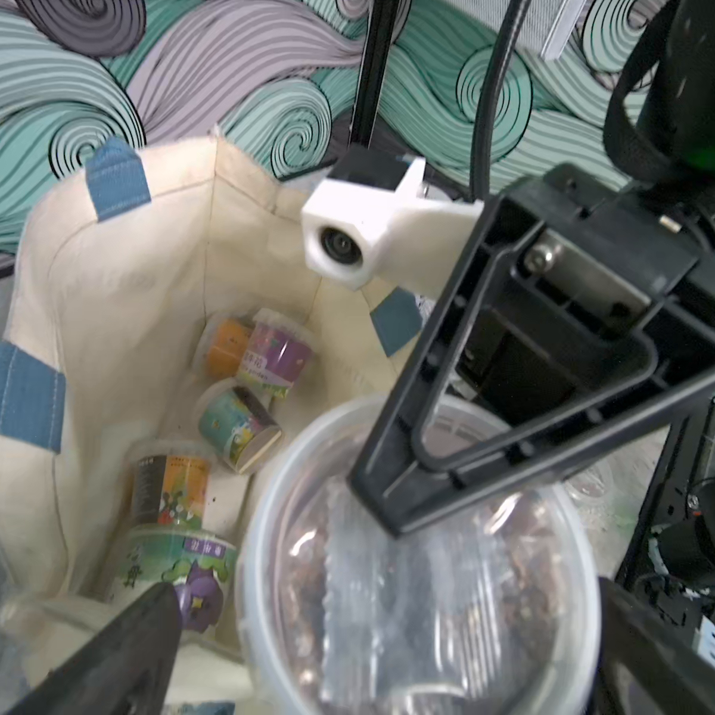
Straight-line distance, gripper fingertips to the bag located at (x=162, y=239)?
About 297 millimeters

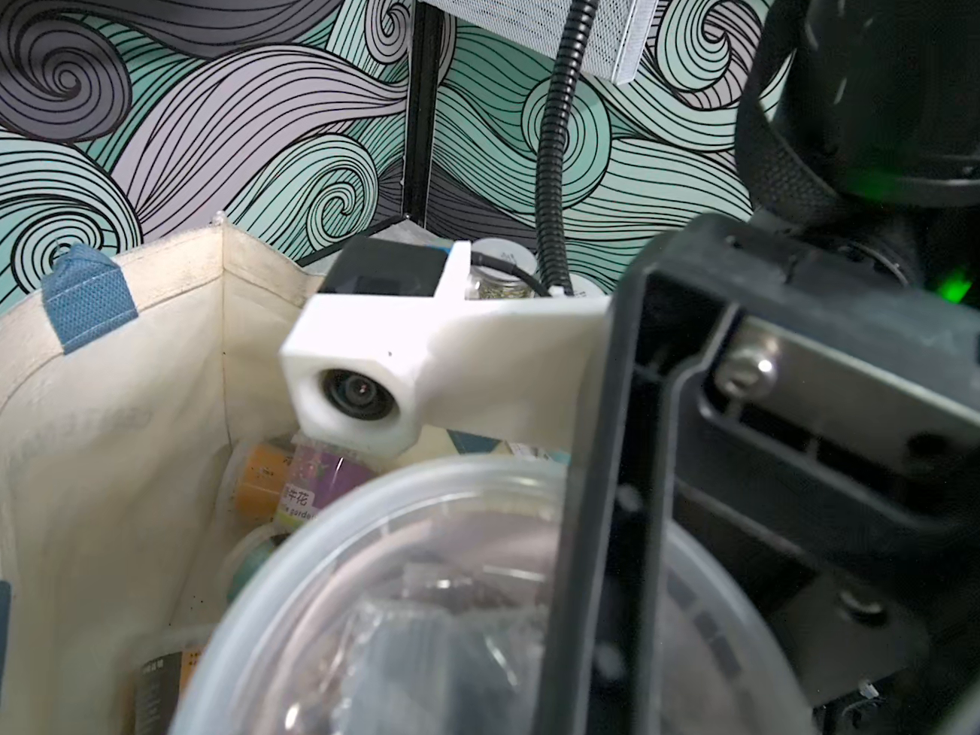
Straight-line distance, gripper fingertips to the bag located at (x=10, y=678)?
About 177 millimeters

